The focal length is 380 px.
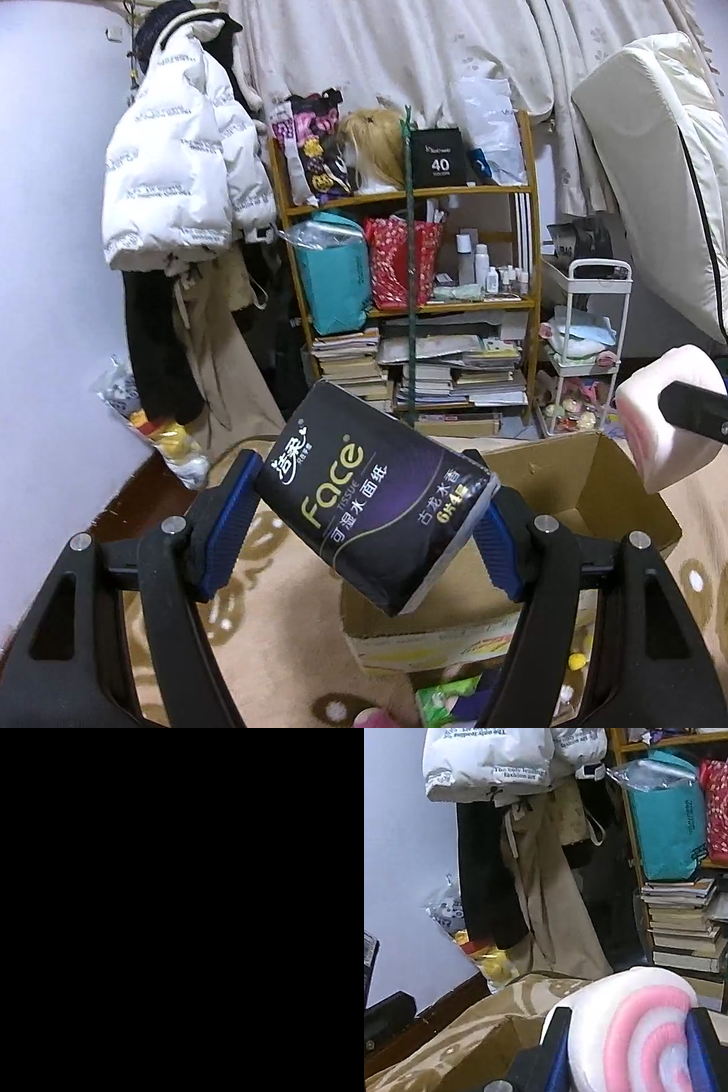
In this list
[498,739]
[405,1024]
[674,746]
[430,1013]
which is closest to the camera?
[405,1024]

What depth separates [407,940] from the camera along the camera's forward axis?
123.7 centimetres

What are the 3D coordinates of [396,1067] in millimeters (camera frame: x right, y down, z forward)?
(-248, 240, 531)

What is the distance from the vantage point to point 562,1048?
9.9 centimetres

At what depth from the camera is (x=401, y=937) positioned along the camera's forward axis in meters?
1.220

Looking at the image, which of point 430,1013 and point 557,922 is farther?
point 430,1013

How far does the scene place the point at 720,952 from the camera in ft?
3.209

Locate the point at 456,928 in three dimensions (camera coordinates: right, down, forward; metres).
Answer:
(-0.290, 0.059, 1.207)

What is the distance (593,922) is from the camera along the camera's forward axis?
1.246 meters

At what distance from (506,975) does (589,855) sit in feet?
1.550

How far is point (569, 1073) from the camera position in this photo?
9.7cm

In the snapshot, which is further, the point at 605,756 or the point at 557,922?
the point at 557,922

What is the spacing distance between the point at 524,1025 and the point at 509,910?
2.619 ft

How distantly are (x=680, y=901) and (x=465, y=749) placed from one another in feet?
2.182

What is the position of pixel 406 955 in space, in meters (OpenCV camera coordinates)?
(-0.485, 0.149, 1.240)

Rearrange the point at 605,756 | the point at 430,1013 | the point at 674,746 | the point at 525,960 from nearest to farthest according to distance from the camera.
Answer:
1. the point at 674,746
2. the point at 605,756
3. the point at 525,960
4. the point at 430,1013

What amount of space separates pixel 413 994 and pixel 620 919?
773 millimetres

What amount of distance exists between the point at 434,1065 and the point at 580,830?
79.5 cm

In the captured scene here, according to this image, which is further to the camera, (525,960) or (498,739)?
(525,960)

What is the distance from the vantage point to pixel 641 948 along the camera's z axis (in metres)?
1.193

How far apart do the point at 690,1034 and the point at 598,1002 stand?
2.8cm

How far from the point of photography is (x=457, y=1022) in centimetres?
59.4

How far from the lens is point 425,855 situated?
1233mm
